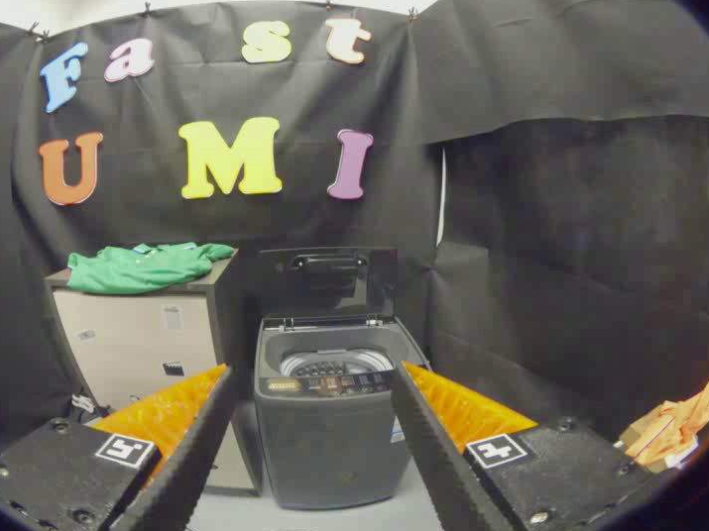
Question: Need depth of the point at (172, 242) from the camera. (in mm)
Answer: It's roughly 1030 mm from the lens.

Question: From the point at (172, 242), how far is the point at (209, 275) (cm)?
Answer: Just about 61.8 cm.

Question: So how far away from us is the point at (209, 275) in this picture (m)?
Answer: Looks like 0.565 m.

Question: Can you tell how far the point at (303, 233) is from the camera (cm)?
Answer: About 118.7 cm from the camera.

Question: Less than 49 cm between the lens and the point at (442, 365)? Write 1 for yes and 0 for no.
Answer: 0

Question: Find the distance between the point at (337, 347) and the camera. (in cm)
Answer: It's about 83.7 cm away.

